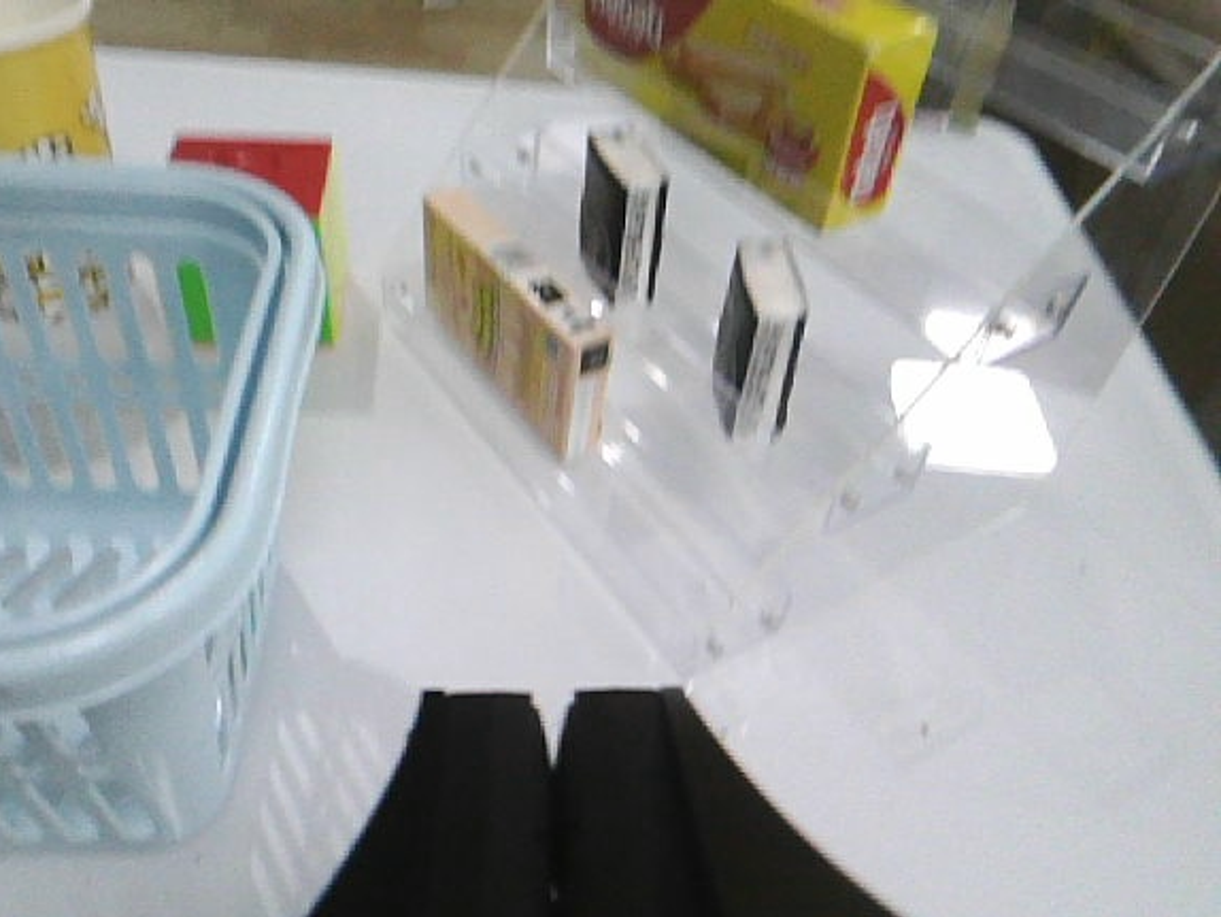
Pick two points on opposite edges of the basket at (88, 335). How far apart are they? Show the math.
True span ≈ 24.8 cm
Edges: (91, 167), (91, 845)
Span in the image = 845 - 167 = 678 px
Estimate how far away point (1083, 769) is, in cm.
45.1
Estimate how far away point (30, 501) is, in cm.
49.2
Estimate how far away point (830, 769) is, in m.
0.44
